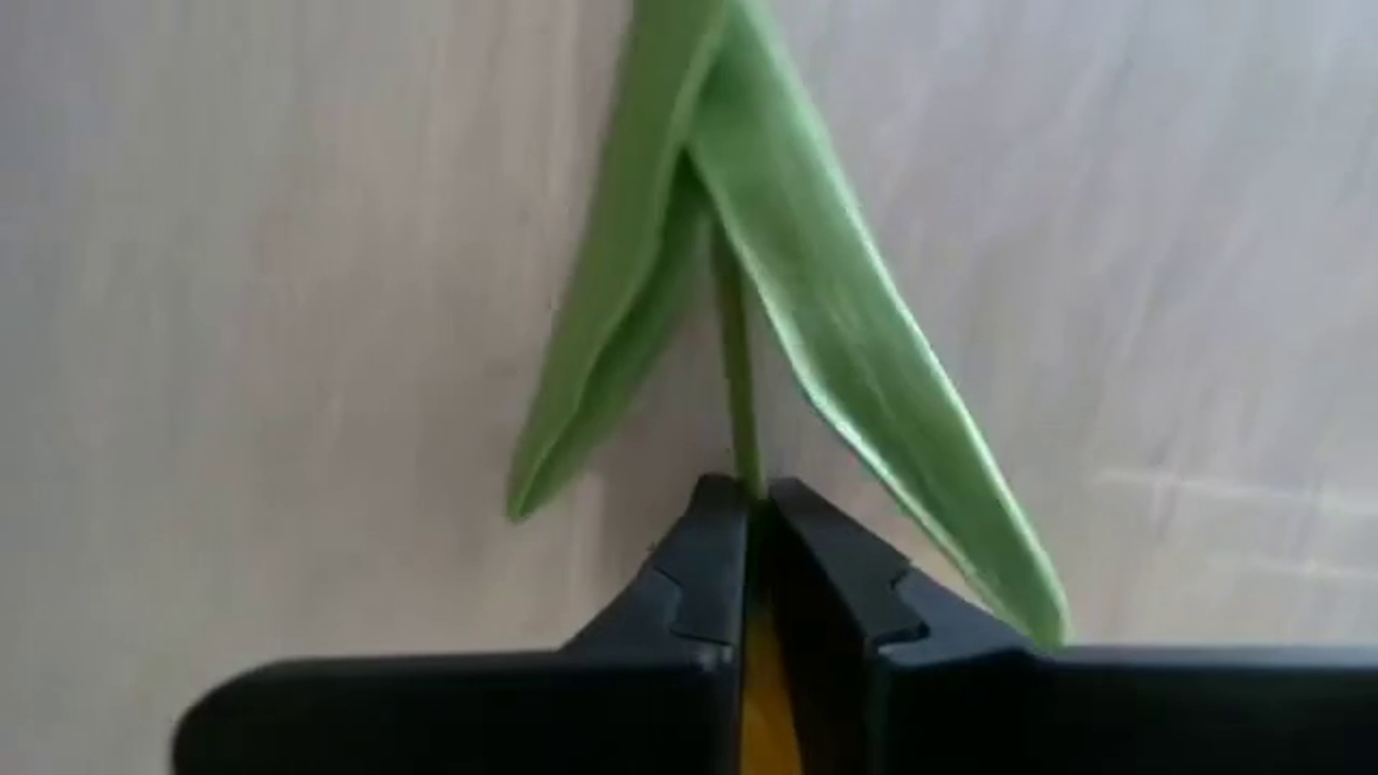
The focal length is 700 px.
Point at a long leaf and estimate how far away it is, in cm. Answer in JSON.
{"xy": [868, 369], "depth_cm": 9.5}
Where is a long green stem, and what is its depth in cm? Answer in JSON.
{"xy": [735, 330], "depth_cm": 10.0}
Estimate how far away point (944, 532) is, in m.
0.10
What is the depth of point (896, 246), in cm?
10.0
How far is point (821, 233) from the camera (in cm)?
9.3
